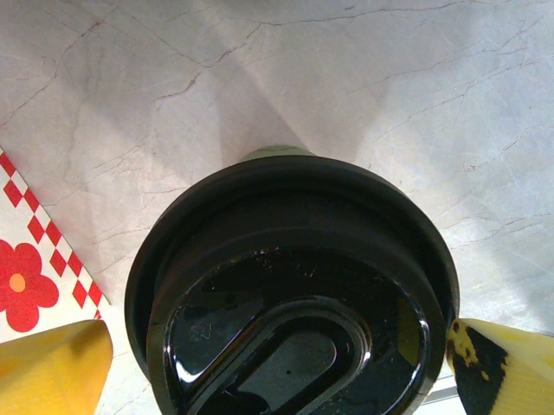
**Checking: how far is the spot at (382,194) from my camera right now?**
about 0.095 m

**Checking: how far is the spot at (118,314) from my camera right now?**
about 0.228 m

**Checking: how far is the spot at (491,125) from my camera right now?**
about 0.176 m

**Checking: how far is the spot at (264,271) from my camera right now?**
about 0.082 m

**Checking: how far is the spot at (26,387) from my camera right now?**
about 0.063 m

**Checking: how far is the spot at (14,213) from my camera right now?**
about 0.181 m

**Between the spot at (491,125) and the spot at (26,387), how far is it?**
about 0.211 m

